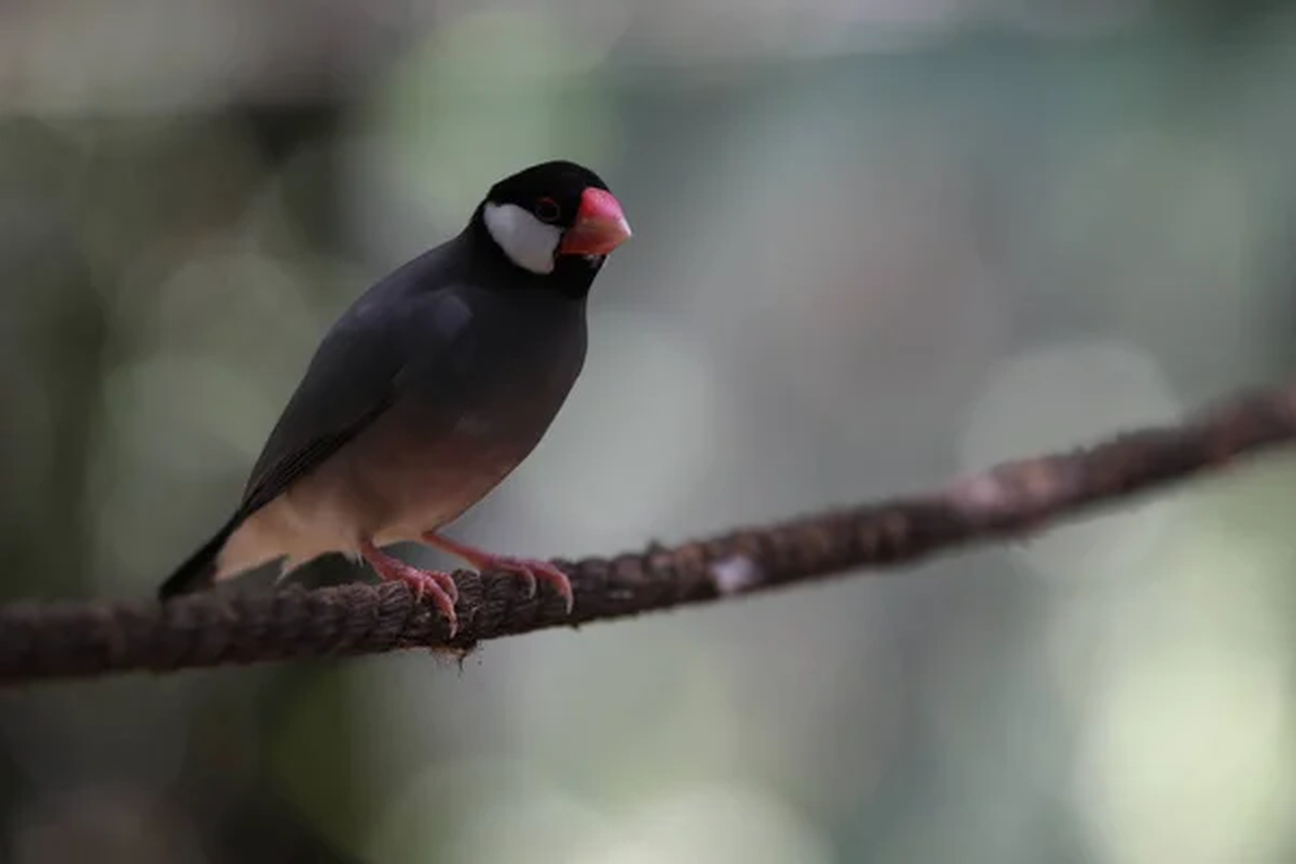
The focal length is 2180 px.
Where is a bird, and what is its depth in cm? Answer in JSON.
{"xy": [430, 394], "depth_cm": 46.4}
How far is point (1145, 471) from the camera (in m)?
0.51
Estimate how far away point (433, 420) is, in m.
0.46
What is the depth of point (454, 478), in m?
0.46
